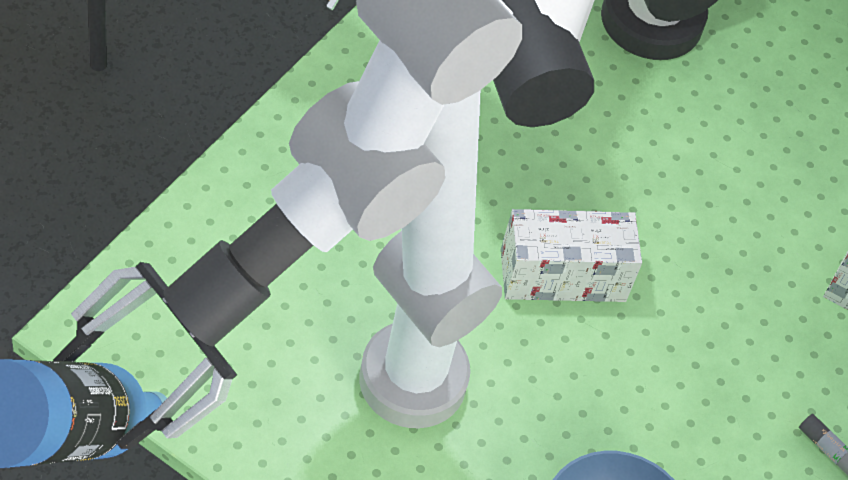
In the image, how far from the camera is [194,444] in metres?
1.792

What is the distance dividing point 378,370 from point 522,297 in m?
0.193

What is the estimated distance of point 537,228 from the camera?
6.191 feet

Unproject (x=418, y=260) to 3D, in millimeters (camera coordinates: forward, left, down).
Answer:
(1606, 5, 18)

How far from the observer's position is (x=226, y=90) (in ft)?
9.826

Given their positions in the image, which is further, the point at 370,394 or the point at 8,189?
the point at 8,189

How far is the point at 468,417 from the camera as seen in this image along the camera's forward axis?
6.056ft

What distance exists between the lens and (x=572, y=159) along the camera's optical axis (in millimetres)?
2039

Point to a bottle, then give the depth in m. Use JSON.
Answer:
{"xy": [67, 410], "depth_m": 1.317}

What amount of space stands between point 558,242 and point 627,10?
1.222ft

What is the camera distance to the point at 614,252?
188.3 cm

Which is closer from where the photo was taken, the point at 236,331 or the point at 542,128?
the point at 236,331

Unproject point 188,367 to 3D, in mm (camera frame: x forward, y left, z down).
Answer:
(1838, 234, 127)

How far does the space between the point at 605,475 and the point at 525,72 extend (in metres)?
0.399

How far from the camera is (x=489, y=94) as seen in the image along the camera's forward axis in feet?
6.806

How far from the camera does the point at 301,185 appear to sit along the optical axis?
138.4cm

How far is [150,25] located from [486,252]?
4.143 ft

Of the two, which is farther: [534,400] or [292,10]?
[292,10]
